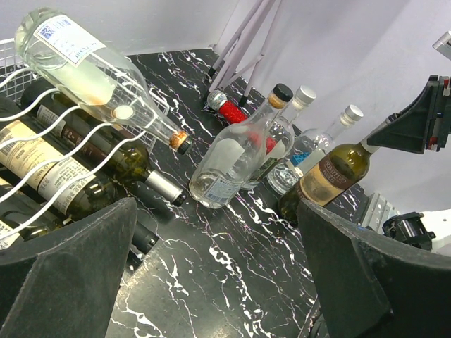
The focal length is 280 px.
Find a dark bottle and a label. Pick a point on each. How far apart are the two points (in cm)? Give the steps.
Dark bottle: at (129, 165), depth ≈ 41.2 cm
Label: at (58, 32), depth ≈ 32.9 cm
Offset in the image plane ≈ 17.0 cm
Depth offset = 41.2 - 32.9 = 8.3 cm
Distance = √(offset in the image plane² + depth offset²) = √(17.0² + 8.3²) = 18.9 cm
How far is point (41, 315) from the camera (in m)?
0.07
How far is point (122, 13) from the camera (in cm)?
62.3
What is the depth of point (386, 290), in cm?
7.2
